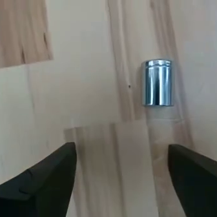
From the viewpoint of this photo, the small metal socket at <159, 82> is 4in away.
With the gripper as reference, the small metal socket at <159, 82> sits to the right.
